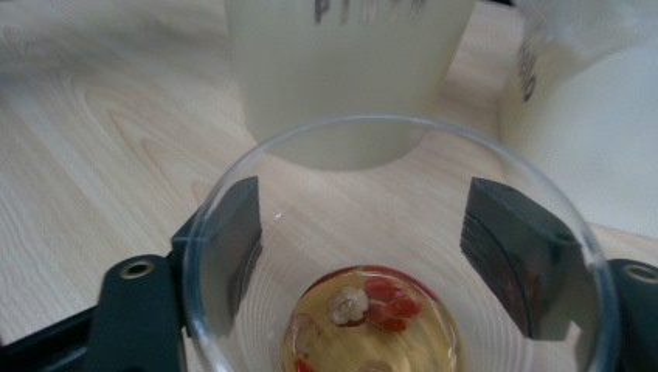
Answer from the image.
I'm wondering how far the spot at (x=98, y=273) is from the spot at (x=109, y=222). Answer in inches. 1.2 inches
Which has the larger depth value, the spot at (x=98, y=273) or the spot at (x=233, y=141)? the spot at (x=233, y=141)
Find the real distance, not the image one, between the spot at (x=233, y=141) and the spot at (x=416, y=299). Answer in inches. 6.1 inches
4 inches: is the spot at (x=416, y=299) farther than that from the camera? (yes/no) yes
